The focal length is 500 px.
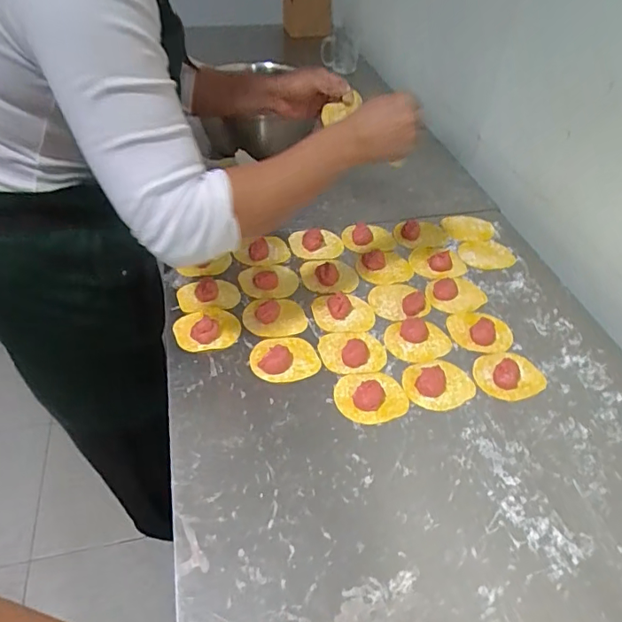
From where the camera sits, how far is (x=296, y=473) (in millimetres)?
544

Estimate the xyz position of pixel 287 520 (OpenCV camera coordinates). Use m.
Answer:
(-0.024, 0.212, 0.509)

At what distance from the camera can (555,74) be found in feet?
2.69

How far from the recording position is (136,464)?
1012 mm

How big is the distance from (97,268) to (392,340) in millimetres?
410

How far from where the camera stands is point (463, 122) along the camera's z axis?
3.327 ft

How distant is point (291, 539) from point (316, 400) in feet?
0.55

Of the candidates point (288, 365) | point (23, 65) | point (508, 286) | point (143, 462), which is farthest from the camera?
point (143, 462)

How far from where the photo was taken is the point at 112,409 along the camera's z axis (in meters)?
0.87

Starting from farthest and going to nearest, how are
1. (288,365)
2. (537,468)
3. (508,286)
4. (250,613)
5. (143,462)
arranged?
1. (143,462)
2. (508,286)
3. (288,365)
4. (537,468)
5. (250,613)

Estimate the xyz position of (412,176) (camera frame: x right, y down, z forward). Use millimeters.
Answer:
(200, -264, 988)

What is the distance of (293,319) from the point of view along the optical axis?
2.294ft

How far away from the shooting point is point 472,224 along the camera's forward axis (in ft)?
2.86

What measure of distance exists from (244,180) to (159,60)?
0.14 m

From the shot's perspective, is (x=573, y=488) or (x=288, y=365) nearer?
(x=573, y=488)

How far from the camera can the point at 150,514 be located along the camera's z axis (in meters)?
1.17

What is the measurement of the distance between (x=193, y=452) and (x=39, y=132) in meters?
0.39

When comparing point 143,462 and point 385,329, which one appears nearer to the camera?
point 385,329

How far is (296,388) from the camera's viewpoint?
62.8 cm

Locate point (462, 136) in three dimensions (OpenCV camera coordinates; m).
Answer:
(0.311, -0.358, 1.033)

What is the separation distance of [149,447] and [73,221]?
19.79 inches

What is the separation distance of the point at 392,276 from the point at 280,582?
45.7 cm

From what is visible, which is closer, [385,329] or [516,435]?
[516,435]
